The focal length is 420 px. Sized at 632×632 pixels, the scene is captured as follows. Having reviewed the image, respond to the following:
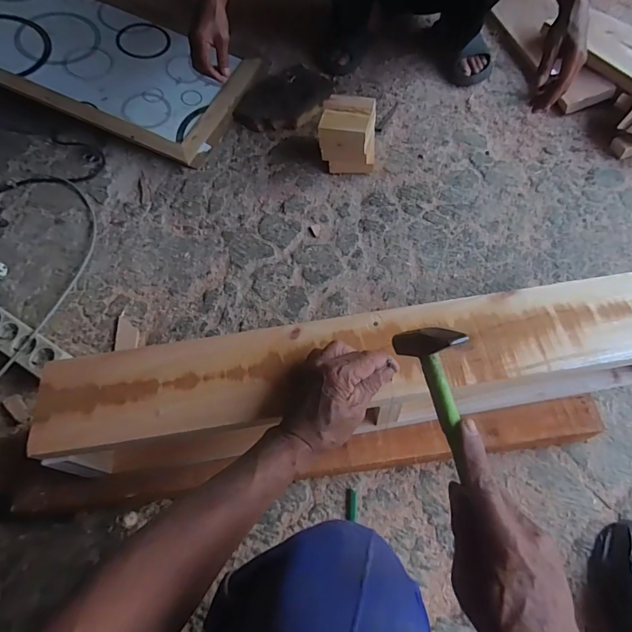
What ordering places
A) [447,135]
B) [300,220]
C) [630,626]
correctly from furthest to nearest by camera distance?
[447,135], [300,220], [630,626]

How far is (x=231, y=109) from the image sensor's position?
1.03 meters

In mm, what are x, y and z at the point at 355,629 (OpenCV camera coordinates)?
(22, 168, 231)

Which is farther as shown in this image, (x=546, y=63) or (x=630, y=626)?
(x=546, y=63)

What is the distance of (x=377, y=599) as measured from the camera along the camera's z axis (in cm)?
24.3

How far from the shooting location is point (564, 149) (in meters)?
0.92

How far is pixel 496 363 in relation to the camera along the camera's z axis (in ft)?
1.58

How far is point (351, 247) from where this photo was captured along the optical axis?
836mm

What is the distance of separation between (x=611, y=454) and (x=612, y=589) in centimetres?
18.3

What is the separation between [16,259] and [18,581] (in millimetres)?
569

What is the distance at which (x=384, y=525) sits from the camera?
60.5 centimetres

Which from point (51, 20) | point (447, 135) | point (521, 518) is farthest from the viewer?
point (51, 20)

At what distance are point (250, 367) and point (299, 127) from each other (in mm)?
717

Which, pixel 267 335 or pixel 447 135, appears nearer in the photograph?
pixel 267 335

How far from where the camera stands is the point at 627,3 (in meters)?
1.14

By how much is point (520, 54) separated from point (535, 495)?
3.536ft

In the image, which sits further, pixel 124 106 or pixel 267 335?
pixel 124 106

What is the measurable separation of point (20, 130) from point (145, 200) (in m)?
0.40

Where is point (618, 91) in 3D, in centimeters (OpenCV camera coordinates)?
(67.9, -50.5, 91.1)

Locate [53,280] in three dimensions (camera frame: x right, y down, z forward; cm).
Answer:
(-50.7, -7.0, 84.6)

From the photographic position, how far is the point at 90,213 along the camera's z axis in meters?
0.92

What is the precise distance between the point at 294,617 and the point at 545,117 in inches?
43.92

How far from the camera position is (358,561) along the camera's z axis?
0.26 meters
